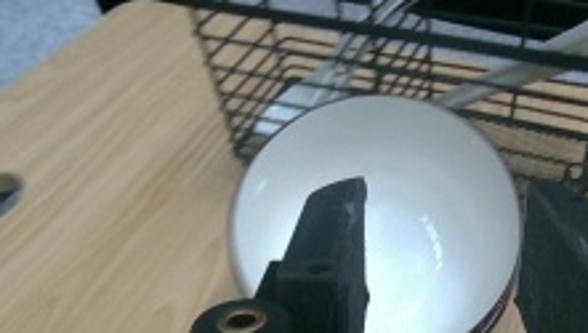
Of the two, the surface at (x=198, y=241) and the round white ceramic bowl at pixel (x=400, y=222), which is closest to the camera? round white ceramic bowl at pixel (x=400, y=222)
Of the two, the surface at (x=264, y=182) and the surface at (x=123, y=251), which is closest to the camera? surface at (x=264, y=182)
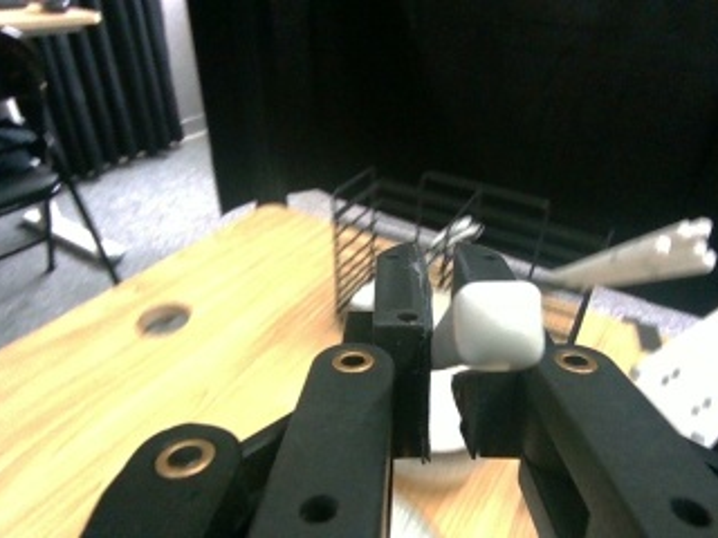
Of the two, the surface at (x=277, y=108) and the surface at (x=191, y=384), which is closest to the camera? surface at (x=191, y=384)
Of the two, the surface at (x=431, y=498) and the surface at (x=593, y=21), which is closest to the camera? surface at (x=431, y=498)
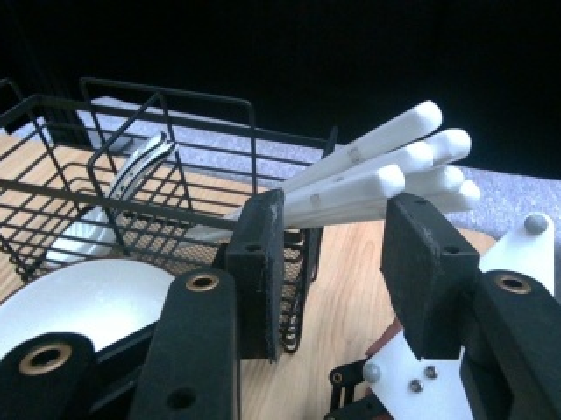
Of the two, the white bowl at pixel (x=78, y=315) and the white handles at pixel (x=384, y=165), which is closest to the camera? white handles
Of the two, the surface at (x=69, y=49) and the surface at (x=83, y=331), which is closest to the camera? surface at (x=83, y=331)
